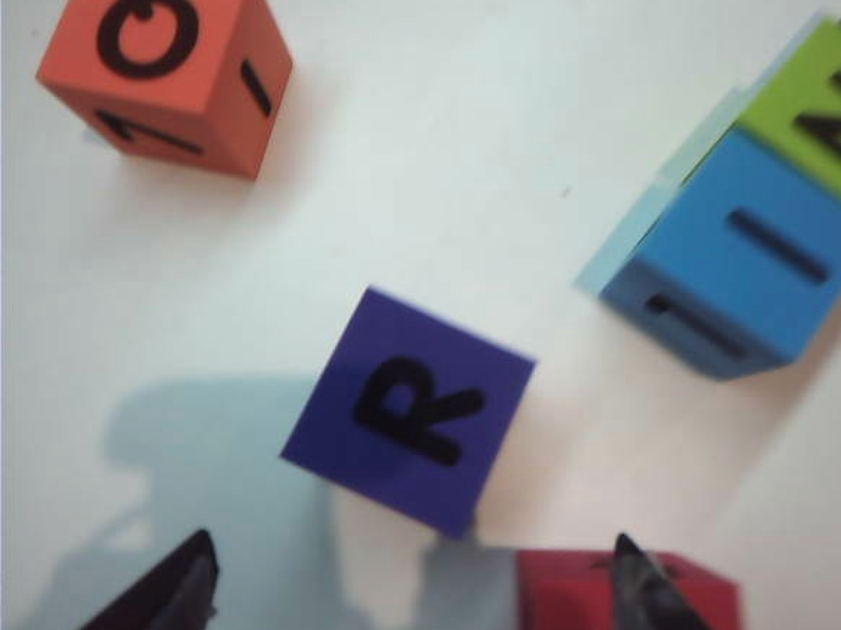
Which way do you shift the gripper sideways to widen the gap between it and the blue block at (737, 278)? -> left
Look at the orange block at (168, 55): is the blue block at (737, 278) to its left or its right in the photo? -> right
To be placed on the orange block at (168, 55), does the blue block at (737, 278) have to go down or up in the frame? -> up
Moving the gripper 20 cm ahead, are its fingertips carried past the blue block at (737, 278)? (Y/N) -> Y
